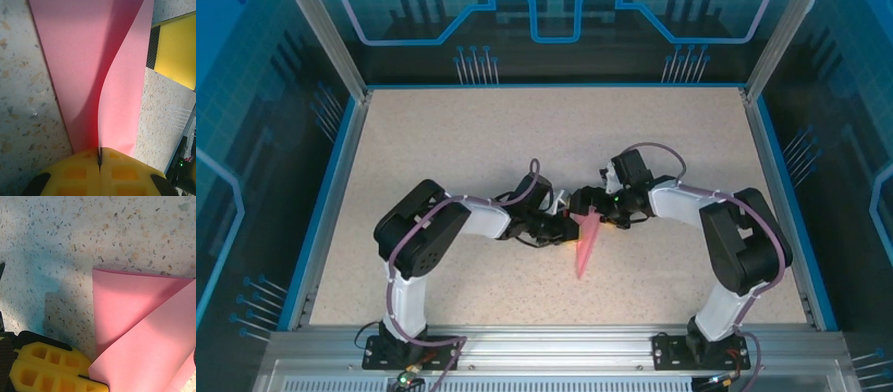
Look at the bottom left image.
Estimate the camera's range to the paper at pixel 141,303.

4 in

